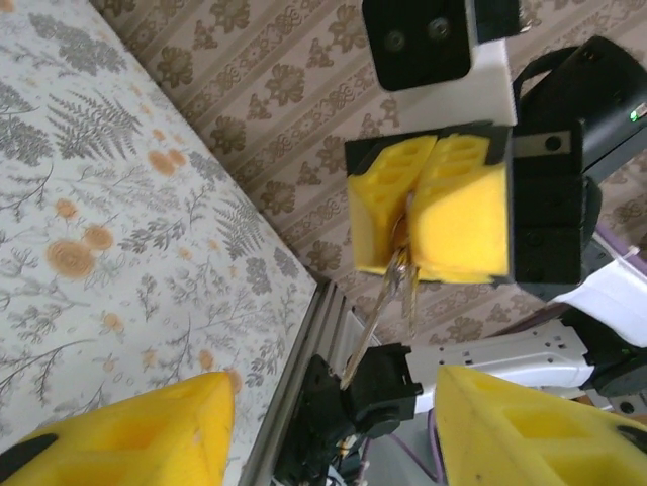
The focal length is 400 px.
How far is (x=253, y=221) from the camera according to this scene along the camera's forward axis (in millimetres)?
647

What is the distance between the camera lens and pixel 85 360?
1.031 feet

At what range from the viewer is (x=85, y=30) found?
546mm

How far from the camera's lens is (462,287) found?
0.74 meters

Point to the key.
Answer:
(376,319)

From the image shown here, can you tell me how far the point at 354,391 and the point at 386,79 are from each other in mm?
353

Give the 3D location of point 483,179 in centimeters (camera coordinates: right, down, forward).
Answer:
(4.4, -1.8, 11.0)

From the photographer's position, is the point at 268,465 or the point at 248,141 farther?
the point at 248,141

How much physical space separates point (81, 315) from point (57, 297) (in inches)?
0.94

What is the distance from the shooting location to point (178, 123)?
619mm

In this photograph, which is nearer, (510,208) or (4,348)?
(510,208)

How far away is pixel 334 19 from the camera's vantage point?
0.60 metres

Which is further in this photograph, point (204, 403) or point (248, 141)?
point (248, 141)

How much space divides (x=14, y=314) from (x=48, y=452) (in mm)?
299

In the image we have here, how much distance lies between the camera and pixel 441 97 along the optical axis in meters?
0.17

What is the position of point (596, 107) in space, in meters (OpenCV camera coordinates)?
(0.140, -0.070, 0.202)

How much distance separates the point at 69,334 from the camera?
31.5 cm

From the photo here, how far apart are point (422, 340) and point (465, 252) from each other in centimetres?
72.9
